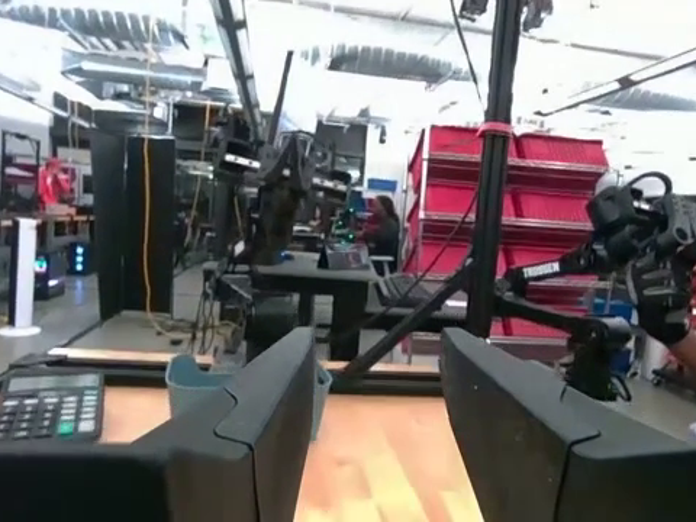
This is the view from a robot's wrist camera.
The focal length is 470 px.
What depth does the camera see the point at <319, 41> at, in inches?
The z-distance from the camera to the point at <319, 41> is 170.2 in.
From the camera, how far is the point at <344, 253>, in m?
Along the camera's viewing axis, the point at <344, 253> is 1.325 m out.
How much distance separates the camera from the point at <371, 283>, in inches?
Measured from the camera, the point at <371, 283> is 55.1 in away.
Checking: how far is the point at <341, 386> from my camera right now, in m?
Looking through the camera, the point at <341, 386> is about 0.783 m away.
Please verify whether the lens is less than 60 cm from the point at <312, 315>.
Nope
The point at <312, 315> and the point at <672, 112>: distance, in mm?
The estimated distance from the point at <672, 112> to the point at <312, 315> is 5249 mm.
